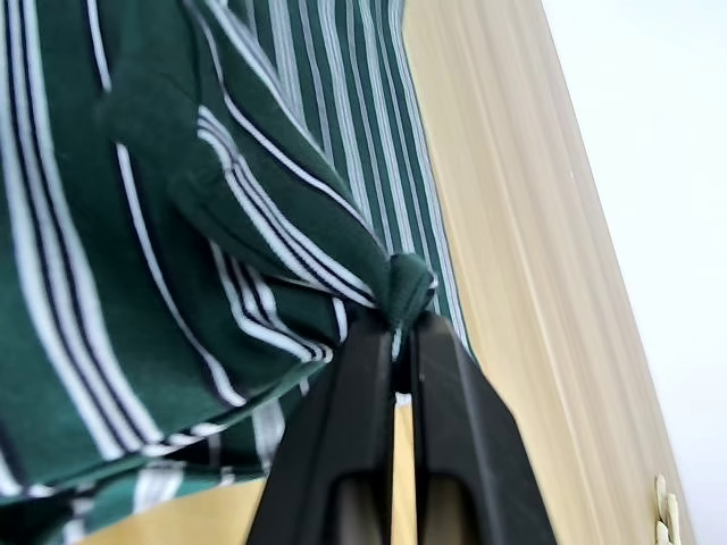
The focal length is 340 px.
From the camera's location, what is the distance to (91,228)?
0.12m

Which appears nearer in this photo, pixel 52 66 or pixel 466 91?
pixel 52 66

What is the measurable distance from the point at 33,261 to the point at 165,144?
0.188ft

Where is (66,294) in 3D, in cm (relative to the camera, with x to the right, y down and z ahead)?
(-9.4, 0.0, 10.8)

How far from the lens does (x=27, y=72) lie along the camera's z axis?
0.364ft

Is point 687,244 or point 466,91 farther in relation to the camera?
point 687,244

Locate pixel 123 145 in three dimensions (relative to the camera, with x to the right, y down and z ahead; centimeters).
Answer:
(-8.7, -5.2, 12.2)

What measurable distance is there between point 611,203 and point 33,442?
745mm

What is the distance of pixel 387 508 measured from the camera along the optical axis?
0.06 meters

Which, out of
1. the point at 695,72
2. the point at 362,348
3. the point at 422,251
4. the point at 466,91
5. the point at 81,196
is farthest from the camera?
the point at 695,72

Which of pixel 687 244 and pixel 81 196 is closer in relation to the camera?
pixel 81 196

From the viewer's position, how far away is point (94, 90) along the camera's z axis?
0.12 metres

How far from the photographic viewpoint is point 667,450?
0.58 m

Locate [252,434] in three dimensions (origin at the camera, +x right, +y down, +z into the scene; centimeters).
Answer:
(-4.4, 5.3, 13.0)

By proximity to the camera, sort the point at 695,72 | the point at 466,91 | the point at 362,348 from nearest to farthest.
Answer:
the point at 362,348
the point at 466,91
the point at 695,72

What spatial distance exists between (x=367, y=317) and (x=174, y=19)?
15.1 centimetres

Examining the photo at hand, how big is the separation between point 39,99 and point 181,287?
0.248 ft

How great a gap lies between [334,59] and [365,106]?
33 mm

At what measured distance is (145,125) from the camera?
0.12m

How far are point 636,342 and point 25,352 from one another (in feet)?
2.52

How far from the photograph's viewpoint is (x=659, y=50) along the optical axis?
1.730 feet

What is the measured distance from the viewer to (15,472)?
0.305ft

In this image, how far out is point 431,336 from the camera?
0.07 metres
